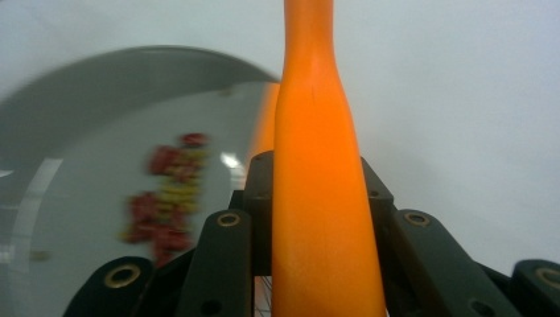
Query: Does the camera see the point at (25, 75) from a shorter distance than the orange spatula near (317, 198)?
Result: No
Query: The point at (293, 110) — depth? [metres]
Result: Roughly 0.086 m
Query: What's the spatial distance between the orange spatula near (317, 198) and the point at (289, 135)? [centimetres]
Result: Roughly 2.1 cm
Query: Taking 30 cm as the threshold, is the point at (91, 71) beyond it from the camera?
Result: No
